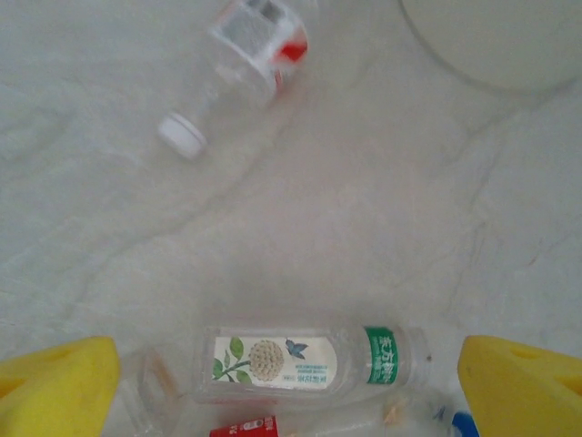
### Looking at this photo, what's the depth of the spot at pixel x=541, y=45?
0.326 meters

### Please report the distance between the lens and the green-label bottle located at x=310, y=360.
0.221 meters

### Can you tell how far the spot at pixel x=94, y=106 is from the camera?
0.285 meters

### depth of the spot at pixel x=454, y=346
0.291 meters

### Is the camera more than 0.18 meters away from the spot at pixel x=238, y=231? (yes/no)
Yes

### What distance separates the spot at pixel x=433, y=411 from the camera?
0.282 meters

